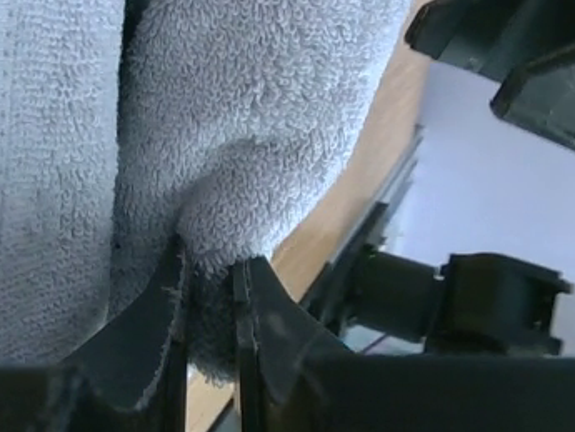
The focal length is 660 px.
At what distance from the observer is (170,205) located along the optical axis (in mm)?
135

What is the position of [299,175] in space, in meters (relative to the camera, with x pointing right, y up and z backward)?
(0.002, 0.008, -0.135)

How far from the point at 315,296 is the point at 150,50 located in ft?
1.096

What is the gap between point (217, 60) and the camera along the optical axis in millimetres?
127

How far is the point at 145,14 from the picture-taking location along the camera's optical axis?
5.05 inches

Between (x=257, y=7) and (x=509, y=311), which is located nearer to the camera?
(x=257, y=7)

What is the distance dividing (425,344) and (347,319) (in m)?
0.060

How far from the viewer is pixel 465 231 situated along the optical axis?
2.712 feet

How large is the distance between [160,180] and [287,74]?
0.034m

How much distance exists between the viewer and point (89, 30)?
110mm

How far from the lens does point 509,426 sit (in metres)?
0.034

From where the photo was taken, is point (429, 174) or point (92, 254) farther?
point (429, 174)

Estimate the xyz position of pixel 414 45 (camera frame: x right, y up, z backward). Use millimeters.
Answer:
(39, 53, -202)

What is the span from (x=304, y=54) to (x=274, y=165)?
0.023 metres

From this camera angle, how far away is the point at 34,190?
108 millimetres

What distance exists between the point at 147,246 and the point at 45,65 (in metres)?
0.048

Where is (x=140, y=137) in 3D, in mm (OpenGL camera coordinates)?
(-30, 16, -132)

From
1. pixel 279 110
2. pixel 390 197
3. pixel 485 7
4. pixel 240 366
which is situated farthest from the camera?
pixel 390 197

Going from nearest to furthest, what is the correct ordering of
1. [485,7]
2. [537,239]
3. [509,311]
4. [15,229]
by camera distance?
[15,229] < [485,7] < [509,311] < [537,239]

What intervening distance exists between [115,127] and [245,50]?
2.9 centimetres

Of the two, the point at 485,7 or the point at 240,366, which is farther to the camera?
the point at 485,7

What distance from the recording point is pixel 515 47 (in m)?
0.215

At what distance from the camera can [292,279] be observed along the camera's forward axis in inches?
15.56
